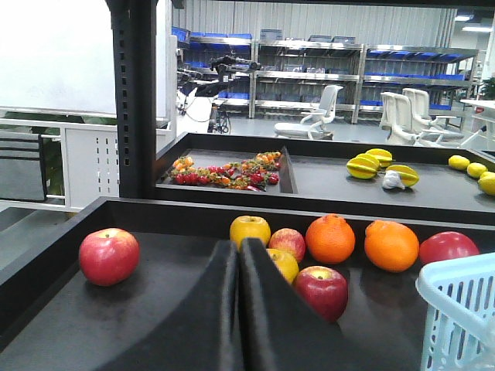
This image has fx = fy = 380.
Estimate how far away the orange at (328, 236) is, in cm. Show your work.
Real size ≈ 8.9 cm
Edges: (319, 218), (341, 261)
Size in pixels = √((341 - 319)² + (261 - 218)²) = 48 px
Depth = focal length × real size / size in pixels = 380 × 8.9 / 48 = 70.5 cm
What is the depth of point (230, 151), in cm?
158.7
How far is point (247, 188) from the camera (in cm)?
108.6
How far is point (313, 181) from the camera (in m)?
1.27
